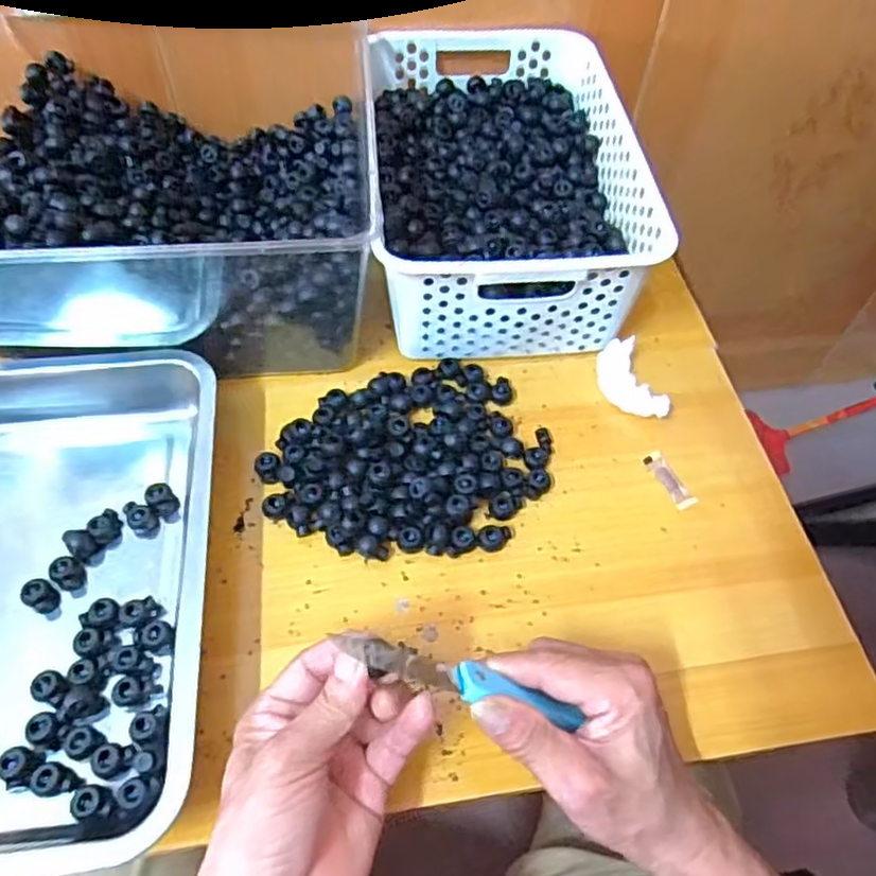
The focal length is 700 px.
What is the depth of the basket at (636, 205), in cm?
58.1
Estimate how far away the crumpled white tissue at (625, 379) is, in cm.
52.4
